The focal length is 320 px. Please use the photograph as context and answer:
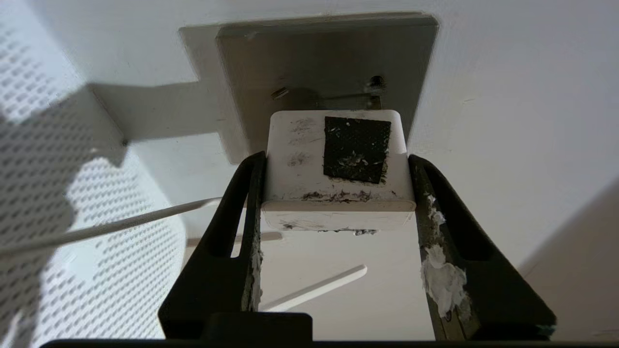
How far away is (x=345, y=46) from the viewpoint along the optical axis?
0.140 meters

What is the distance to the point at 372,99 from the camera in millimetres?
162

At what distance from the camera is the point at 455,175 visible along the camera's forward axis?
22.4 centimetres

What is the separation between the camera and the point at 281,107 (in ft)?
0.526

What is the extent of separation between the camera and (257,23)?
136 mm

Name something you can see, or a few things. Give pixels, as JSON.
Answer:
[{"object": "square grey metal wall socket", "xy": [324, 67]}, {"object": "small white block adapter", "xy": [338, 168]}]

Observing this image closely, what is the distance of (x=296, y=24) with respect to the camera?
137mm
